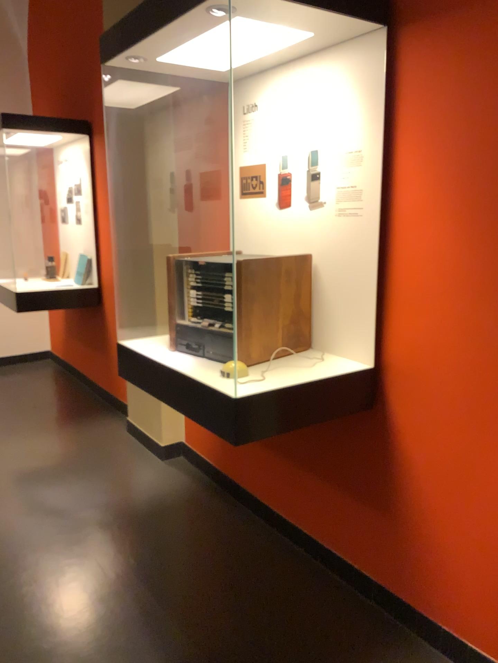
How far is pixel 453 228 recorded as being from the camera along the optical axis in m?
1.62

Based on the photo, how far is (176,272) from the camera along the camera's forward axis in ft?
6.95

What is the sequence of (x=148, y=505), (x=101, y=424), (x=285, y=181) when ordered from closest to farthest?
(x=285, y=181) → (x=148, y=505) → (x=101, y=424)

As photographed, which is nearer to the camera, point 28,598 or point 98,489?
point 28,598

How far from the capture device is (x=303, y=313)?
81.4 inches

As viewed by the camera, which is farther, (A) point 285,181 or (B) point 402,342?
(A) point 285,181

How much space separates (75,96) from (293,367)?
3.13 metres

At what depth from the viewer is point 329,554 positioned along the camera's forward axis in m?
2.28

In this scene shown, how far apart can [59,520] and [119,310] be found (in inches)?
52.8

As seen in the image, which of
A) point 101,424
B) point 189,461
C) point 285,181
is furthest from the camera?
point 101,424

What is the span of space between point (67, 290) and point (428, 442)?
308 cm

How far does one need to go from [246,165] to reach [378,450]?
1.32 metres

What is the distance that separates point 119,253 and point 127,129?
721mm

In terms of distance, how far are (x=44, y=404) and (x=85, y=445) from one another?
0.94m

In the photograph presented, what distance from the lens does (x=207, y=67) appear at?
84.0 inches

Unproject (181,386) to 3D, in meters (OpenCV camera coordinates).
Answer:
(-0.23, 0.21, 1.89)

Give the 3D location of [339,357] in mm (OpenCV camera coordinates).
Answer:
(334, 121, 2018)

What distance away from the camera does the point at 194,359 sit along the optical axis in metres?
2.01

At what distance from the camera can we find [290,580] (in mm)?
2195

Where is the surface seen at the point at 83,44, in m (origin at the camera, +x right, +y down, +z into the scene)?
(-1.18, -2.01, 3.97)

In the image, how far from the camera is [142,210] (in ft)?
10.1

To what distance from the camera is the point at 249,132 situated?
2391 millimetres
